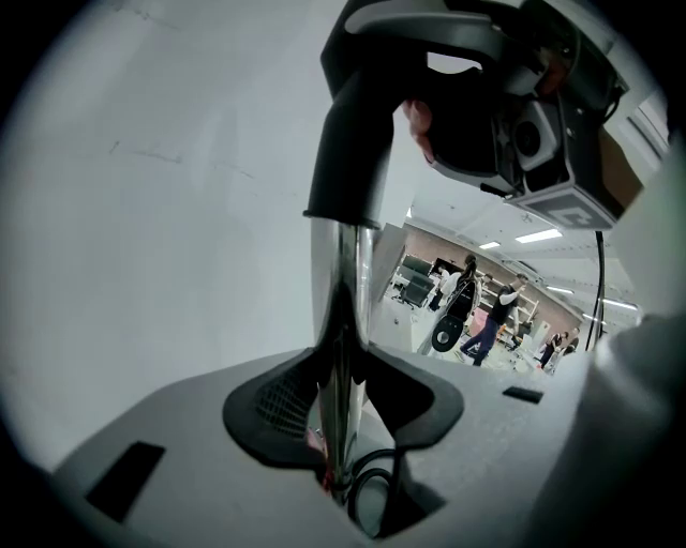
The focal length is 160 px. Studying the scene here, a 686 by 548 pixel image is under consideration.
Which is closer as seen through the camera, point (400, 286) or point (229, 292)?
point (229, 292)

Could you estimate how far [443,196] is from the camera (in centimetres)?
323.2

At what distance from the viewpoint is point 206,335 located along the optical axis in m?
0.249

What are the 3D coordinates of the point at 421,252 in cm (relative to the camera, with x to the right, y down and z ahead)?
(294.9, -78.3, 566.8)

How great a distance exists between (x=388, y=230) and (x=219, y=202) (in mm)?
767

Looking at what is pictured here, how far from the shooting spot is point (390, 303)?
1627 millimetres

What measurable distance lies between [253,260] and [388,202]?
81.8 centimetres

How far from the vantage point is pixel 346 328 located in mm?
87

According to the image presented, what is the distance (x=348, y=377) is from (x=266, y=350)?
1.522 ft

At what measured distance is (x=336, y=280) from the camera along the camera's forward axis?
0.275 feet

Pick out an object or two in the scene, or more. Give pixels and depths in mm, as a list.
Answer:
- chrome vacuum wand [340, 309]: 86 mm

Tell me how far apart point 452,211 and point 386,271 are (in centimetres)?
425.4

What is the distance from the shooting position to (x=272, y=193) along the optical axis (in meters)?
0.263

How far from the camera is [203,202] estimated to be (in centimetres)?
17.0

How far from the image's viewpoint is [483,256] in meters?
4.961

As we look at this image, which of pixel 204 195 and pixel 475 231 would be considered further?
pixel 475 231

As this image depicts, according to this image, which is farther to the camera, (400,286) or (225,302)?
(400,286)

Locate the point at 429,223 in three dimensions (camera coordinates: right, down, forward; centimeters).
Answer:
(311.5, -180.3, 529.5)
